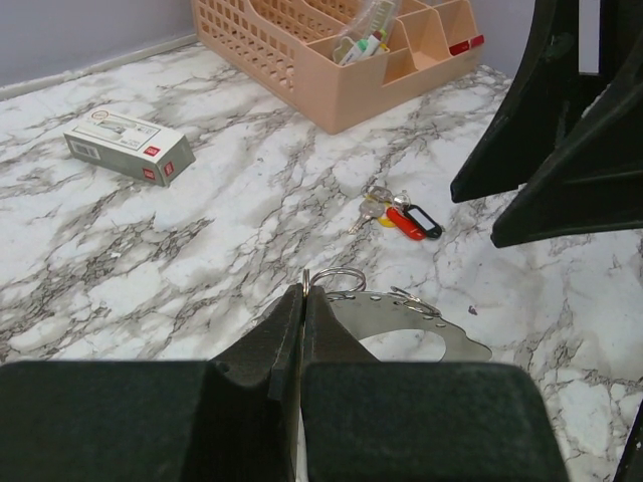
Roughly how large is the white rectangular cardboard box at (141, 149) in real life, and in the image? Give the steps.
Physical size ~ 12.0 cm
Edge pixels: (74, 127), (188, 165)
Size in pixels = sqrt((188 - 74)**2 + (165 - 127)**2) = 120 px
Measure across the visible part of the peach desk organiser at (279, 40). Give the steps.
Physical size ~ 37.3 cm
Edge pixels: (237, 66), (474, 66)
Size in pixels = 474 - 237 = 237 px
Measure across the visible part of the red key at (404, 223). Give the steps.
Physical size ~ 4.7 cm
Edge pixels: (389, 208), (420, 239)
Size in pixels = sqrt((420 - 389)**2 + (239 - 208)**2) = 44 px
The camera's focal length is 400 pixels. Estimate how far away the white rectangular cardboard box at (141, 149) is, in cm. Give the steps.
Distance = focal length * physical size / size in pixels = 400 * 12.0 / 120 = 40.0 cm
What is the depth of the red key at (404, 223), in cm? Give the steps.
Distance = focal length * physical size / size in pixels = 400 * 4.7 / 44 = 42.7 cm
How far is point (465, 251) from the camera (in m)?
0.389
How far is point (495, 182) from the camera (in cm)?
22.1
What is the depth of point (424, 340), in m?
0.322
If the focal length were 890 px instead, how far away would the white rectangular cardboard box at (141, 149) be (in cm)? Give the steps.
Distance = focal length * physical size / size in pixels = 890 * 12.0 / 120 = 89.0 cm
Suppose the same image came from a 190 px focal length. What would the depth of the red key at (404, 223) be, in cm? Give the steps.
Distance = focal length * physical size / size in pixels = 190 * 4.7 / 44 = 20.3 cm
